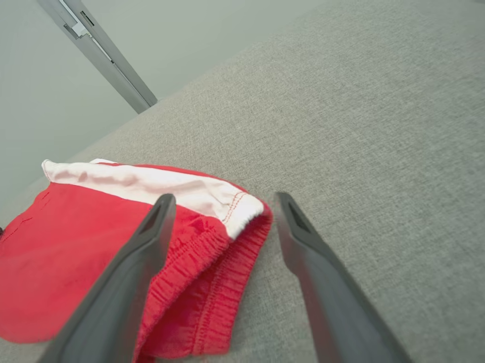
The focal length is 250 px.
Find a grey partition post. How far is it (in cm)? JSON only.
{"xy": [70, 15], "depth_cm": 51.6}
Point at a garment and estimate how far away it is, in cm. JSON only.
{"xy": [97, 213], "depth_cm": 22.1}
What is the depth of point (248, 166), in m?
0.183
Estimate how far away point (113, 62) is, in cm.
59.7
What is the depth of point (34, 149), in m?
0.687
